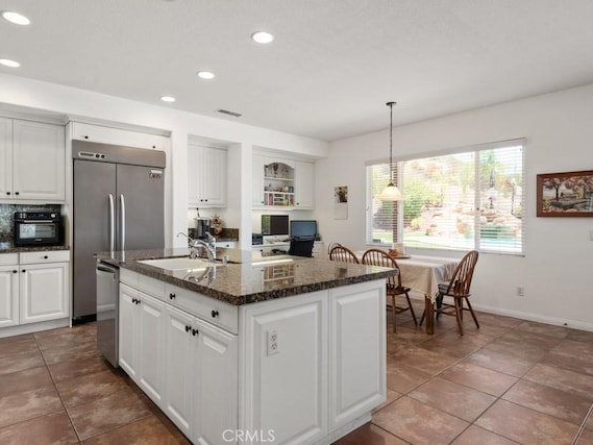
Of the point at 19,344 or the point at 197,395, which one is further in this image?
the point at 19,344

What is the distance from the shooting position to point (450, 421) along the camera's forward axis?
212 cm

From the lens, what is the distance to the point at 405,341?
3495 mm

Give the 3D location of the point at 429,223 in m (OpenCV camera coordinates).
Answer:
(1.91, 0.02, 5.19)

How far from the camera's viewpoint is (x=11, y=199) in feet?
12.4

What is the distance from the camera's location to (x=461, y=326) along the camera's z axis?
370 cm

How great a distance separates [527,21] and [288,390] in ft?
9.47

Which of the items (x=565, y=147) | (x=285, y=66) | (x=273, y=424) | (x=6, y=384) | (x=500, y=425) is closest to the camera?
(x=273, y=424)

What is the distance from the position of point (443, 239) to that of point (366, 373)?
11.5 ft

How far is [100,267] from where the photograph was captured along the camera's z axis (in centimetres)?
287

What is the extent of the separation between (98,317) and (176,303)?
1472 mm

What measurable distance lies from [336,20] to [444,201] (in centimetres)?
328

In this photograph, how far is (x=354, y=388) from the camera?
6.39 ft

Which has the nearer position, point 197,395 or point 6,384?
point 197,395

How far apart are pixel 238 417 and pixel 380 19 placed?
259 cm

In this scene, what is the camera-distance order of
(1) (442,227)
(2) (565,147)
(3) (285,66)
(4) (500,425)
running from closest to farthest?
(4) (500,425)
(3) (285,66)
(2) (565,147)
(1) (442,227)

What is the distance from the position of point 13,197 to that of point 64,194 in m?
0.45

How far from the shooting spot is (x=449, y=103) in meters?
4.40

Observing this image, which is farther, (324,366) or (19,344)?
(19,344)

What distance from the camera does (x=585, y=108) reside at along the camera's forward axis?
3816mm

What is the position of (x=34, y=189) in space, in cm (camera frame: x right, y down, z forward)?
(-281, -36, 386)

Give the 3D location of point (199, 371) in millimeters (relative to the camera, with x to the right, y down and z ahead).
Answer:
(-458, 704, 1704)

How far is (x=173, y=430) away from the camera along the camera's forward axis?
2001mm
